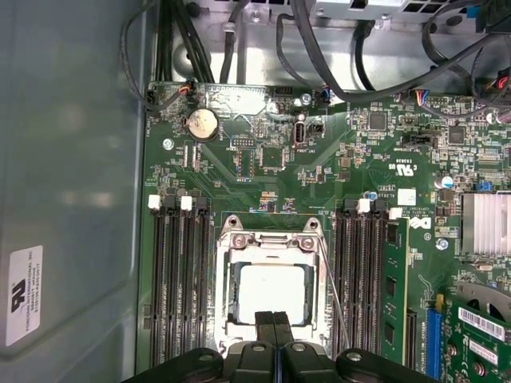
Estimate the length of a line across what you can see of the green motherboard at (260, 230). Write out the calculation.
True size ~ 22.6 cm
Opposite edges: (142, 227), (462, 236)
Size in pixels = sqrt((462 - 142)**2 + (236 - 227)**2) = 320 px
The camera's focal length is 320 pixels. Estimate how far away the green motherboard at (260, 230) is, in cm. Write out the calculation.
Distance from the camera = focal length * true size / size in pixels = 320 * 22.6 / 320 = 22.6 cm
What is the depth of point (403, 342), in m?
0.188
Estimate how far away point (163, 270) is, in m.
0.214
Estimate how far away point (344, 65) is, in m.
0.237
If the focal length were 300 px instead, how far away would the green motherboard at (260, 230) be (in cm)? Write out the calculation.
Distance from the camera = focal length * true size / size in pixels = 300 * 22.6 / 320 = 21.2 cm
